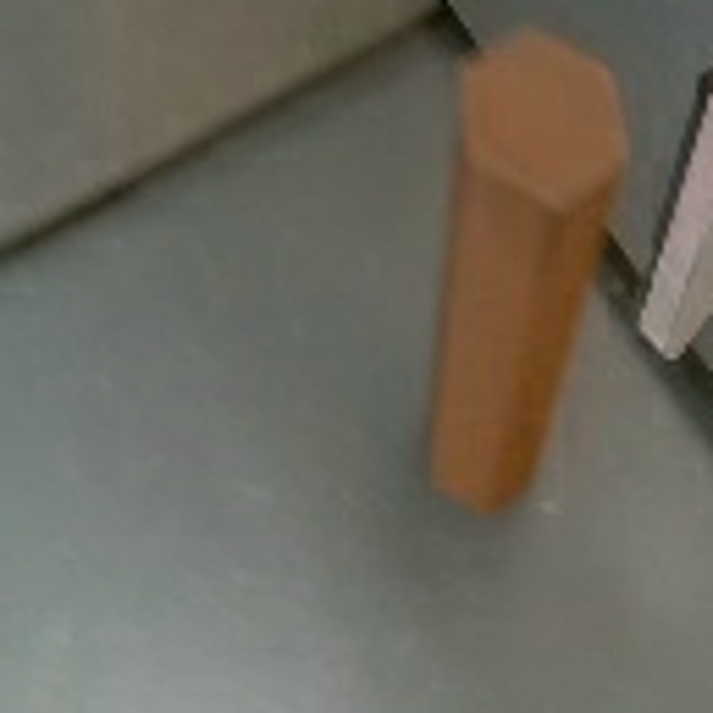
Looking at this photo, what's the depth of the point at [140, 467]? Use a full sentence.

Seen from the camera, the point at [140, 467] lies at a depth of 23.9 centimeters.

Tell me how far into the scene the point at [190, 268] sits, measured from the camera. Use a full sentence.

The point at [190, 268] is at a depth of 26.5 centimeters.

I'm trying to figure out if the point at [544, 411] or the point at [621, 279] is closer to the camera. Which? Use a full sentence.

Checking the point at [544, 411] against the point at [621, 279], the one with less depth is the point at [544, 411].

